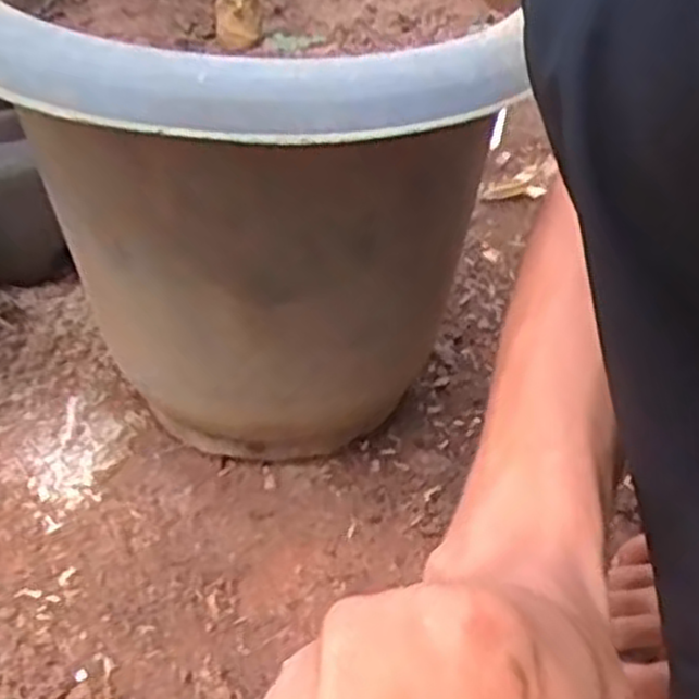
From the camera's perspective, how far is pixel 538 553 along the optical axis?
221 millimetres

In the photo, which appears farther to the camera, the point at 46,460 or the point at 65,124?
the point at 46,460

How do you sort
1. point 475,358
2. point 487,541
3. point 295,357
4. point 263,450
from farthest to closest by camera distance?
point 475,358
point 263,450
point 295,357
point 487,541

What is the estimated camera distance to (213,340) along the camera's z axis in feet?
1.350

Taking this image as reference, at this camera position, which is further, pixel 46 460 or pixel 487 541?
pixel 46 460

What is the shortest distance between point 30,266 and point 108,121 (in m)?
0.337

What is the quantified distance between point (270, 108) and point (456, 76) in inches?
2.98

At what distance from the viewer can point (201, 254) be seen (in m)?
0.368

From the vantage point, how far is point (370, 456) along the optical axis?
1.673 feet

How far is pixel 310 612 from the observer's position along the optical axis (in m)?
0.434

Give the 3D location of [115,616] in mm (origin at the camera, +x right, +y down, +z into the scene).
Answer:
(-115, 134, 451)

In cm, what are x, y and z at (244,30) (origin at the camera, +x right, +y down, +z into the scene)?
(-5.0, -15.5, 43.0)

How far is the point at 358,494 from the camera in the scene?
49.0 cm

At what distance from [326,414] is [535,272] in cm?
17.2

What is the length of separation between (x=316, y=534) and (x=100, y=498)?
0.399ft

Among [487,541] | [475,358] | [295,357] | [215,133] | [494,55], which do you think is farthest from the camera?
[475,358]

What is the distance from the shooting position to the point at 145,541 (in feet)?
1.568

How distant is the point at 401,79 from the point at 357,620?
0.707 feet

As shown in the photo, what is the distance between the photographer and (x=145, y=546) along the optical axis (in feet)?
1.561

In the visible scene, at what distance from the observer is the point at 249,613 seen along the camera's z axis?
448 millimetres

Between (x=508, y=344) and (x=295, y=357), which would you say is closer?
(x=508, y=344)

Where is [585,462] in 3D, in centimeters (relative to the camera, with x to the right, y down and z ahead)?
(6.9, 3.3, 24.5)

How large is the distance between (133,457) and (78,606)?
0.288ft
